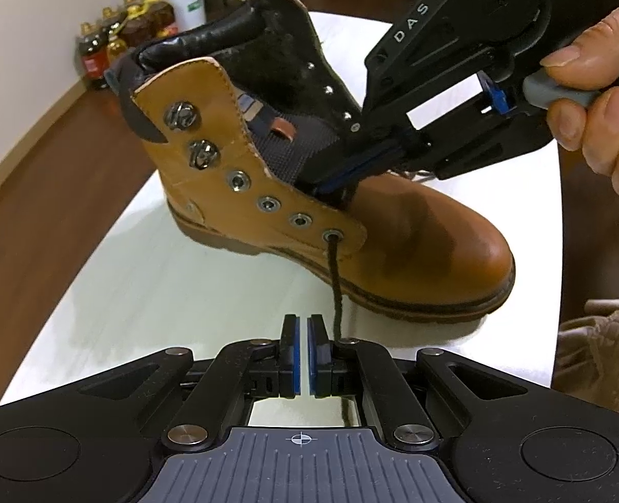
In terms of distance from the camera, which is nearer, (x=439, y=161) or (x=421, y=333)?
(x=439, y=161)

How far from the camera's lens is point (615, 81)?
0.366 ft

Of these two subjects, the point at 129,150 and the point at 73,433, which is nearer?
the point at 73,433

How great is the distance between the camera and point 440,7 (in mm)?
130

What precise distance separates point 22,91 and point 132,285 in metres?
1.567

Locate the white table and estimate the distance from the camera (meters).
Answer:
(176, 281), 0.308 meters

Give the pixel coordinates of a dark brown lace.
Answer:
(336, 287)

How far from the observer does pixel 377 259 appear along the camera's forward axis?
24.0 centimetres

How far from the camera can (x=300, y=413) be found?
25.3 centimetres

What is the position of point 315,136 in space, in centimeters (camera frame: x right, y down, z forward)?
(0.4, -7.0, 22.9)

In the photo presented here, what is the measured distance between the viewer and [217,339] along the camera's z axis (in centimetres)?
28.3

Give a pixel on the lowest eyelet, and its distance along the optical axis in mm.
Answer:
[332,234], 204 mm

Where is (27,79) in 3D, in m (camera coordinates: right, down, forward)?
(-1.215, -0.719, 1.205)

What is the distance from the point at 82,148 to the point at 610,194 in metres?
2.177

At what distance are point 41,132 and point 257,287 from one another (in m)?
1.706

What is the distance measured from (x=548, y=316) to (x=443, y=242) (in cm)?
12.1

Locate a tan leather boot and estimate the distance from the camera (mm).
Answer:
(428, 245), 239 mm

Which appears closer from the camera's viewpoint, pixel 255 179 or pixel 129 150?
pixel 255 179

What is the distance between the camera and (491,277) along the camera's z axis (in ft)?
0.756

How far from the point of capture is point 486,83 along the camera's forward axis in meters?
0.166

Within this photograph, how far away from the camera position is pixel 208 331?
0.286 metres
